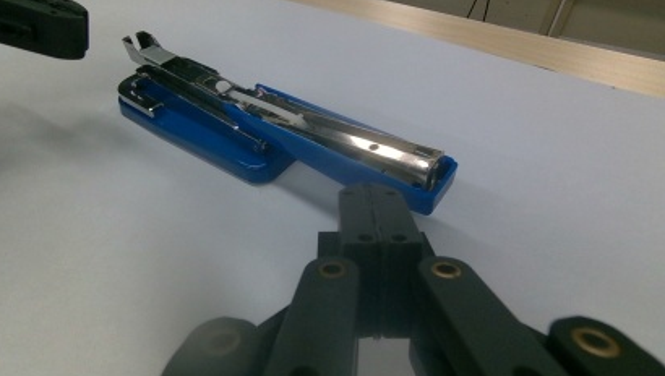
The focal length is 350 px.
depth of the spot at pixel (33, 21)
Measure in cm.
Around 17.0 centimetres
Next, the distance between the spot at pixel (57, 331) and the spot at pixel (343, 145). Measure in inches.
Around 5.3 inches
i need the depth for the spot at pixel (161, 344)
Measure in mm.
Around 131 millimetres
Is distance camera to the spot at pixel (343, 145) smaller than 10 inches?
Yes
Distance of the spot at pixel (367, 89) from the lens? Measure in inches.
Around 9.3 inches
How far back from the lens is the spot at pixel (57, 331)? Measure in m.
Around 0.136 metres
